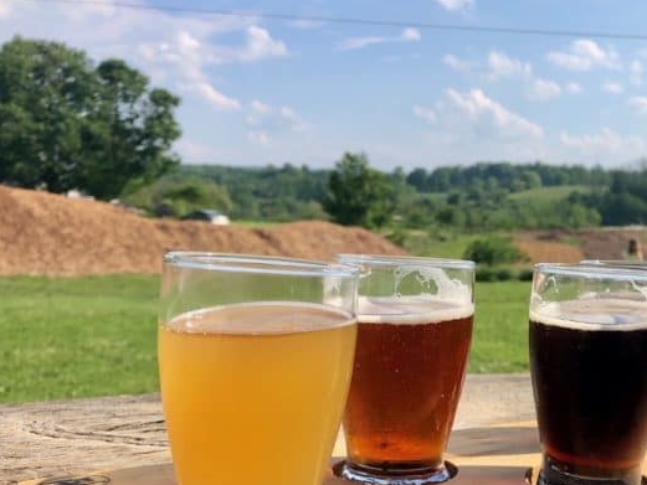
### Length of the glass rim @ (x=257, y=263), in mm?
65 mm

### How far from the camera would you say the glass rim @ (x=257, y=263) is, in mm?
436 mm

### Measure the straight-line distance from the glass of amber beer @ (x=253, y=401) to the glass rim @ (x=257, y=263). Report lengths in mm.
48 mm

